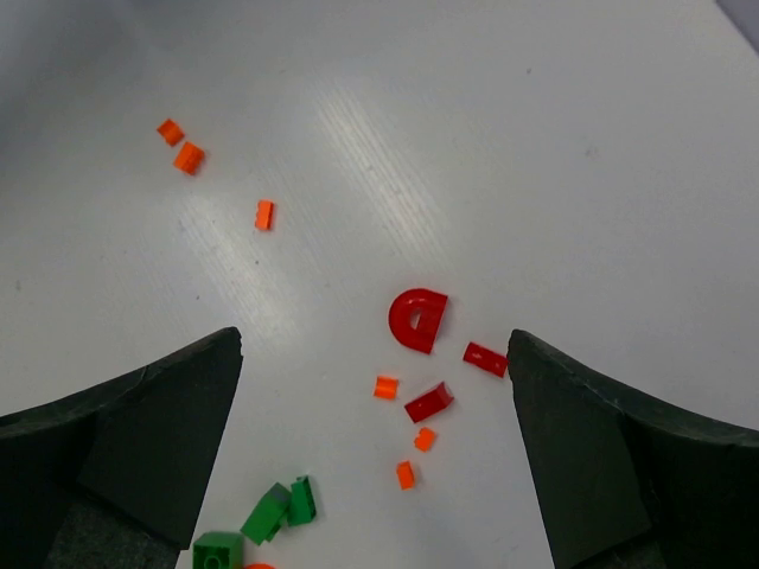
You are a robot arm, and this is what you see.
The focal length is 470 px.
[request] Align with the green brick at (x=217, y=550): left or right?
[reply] Left.
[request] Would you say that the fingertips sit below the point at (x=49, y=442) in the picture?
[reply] No.
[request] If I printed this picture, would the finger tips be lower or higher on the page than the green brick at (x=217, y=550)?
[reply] Higher.
